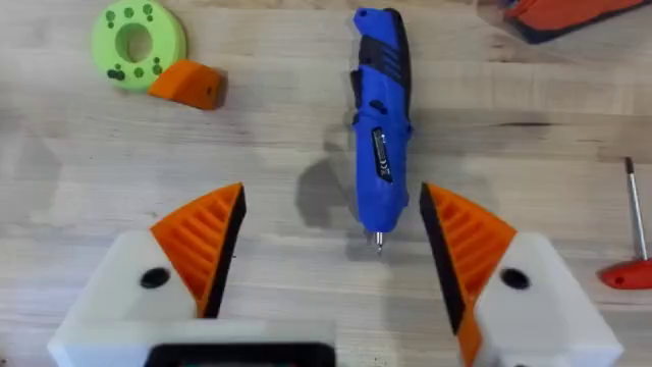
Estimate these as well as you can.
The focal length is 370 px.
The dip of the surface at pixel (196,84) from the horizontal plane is 87°.
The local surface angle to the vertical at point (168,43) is 90°.
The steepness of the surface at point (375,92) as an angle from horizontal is 13°.
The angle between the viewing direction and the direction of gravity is 7°.
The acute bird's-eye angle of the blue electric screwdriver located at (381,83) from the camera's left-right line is 89°.
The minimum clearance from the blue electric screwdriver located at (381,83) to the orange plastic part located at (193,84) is 0.13 metres.
